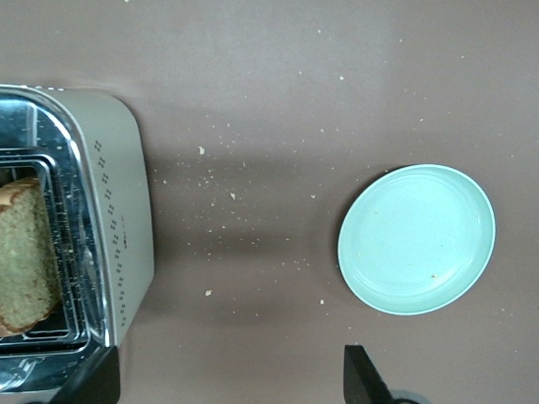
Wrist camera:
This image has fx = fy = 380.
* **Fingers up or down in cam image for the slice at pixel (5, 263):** up
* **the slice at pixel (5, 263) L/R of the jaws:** left
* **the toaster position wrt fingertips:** 11.8 centimeters left, 10.2 centimeters up and 11.1 centimeters forward
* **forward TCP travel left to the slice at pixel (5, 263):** 9.5 centimeters
